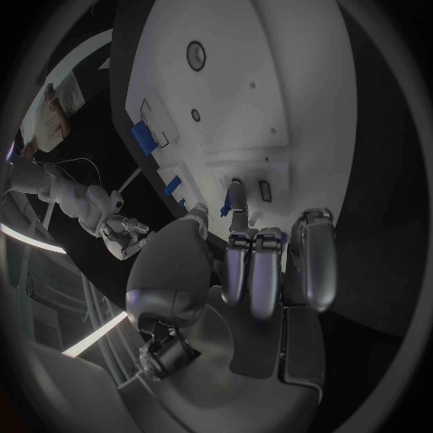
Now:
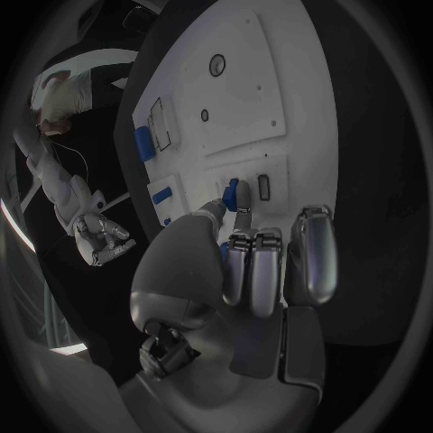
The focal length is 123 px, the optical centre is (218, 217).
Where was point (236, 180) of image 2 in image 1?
[237, 181]
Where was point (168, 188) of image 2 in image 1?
[177, 177]
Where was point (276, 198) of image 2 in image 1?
[278, 200]
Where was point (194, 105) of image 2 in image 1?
[182, 103]
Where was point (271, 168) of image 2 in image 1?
[272, 175]
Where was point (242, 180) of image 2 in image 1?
[242, 181]
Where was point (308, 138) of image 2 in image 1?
[316, 147]
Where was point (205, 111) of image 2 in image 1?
[195, 111]
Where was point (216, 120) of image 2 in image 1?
[208, 121]
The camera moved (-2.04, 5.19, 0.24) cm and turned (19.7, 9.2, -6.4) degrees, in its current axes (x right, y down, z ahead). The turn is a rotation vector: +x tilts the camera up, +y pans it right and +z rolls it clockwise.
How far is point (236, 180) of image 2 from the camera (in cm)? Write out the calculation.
Match in image 1: (237, 181)
Lens distortion: too large to triangulate
Depth ≈ 14.1 cm
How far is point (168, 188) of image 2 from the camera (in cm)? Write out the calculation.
Match in image 1: (177, 177)
Lens distortion: too large to triangulate
Depth ≈ 22.8 cm
